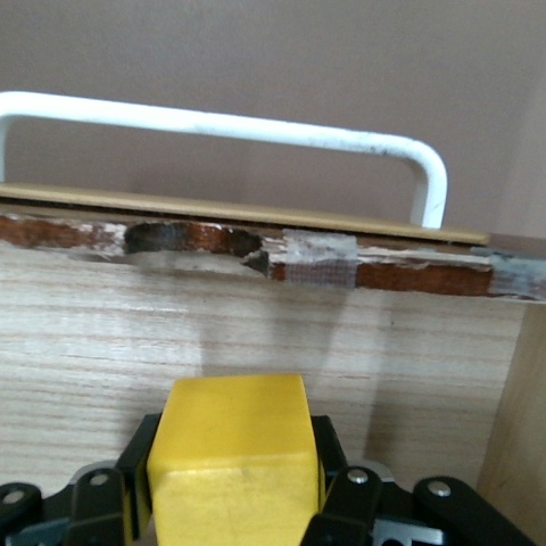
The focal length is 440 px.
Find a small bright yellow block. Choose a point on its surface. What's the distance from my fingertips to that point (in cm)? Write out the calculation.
Where the fingertips would meet: pixel (237, 435), depth: about 16.4 cm
Small bright yellow block: pixel (230, 461), depth: about 12.6 cm
Forward = object depth - fingertip depth = 12.6 - 16.4 = -3.8 cm
Right of the fingertips: about 0.0 cm
Down from the fingertips: about -0.6 cm
Straight-line distance = sqrt(forward^2 + right^2 + down^2) = sqrt((-3.8)^2 + 0.0^2 + (-0.6)^2) = 3.8 cm
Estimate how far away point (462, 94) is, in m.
0.29
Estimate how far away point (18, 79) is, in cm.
26.8
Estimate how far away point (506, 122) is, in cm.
29.7
